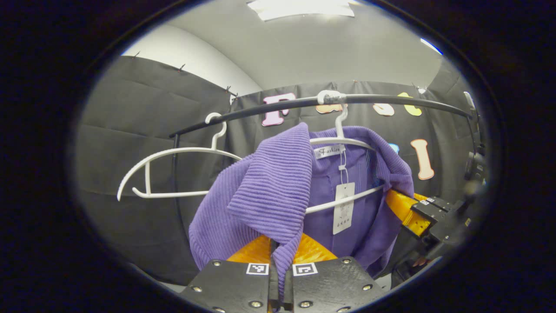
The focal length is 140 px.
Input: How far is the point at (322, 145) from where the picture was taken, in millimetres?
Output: 188
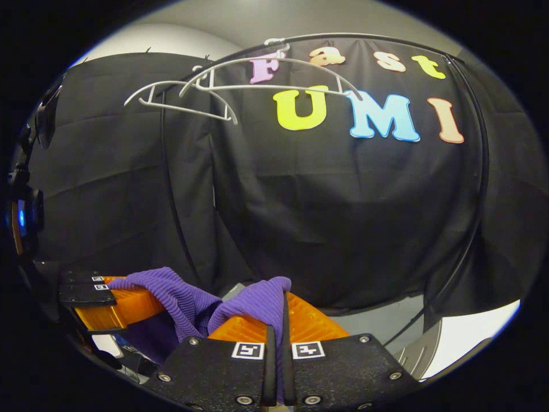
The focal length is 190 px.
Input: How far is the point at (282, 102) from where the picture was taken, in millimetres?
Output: 848
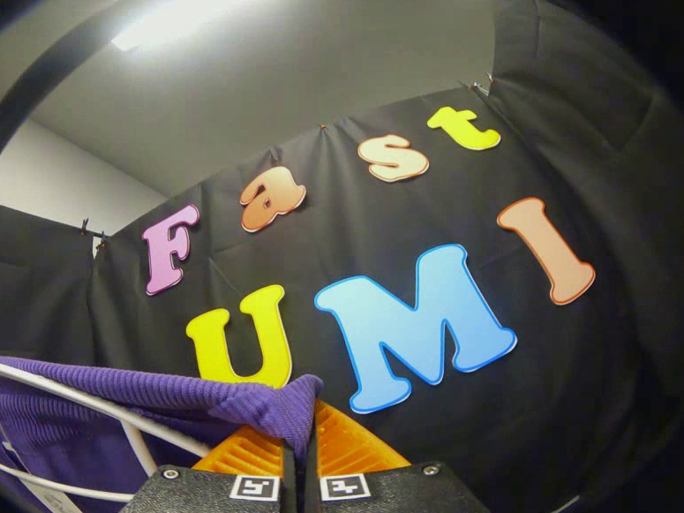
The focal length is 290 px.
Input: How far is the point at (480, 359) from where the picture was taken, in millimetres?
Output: 447
